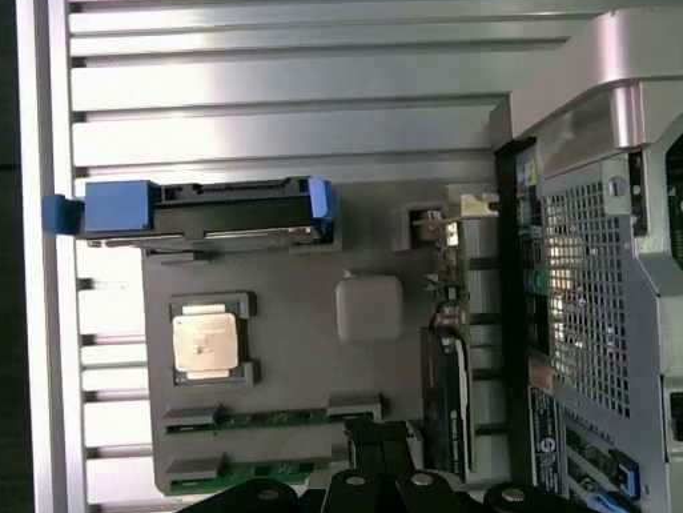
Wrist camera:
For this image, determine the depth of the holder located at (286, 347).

Somewhere near 36.8cm.

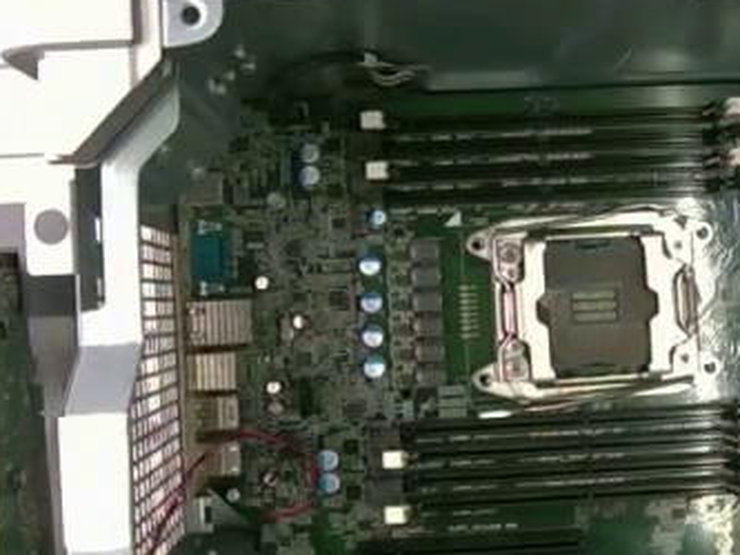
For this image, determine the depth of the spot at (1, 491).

Somewhere near 30.4cm.

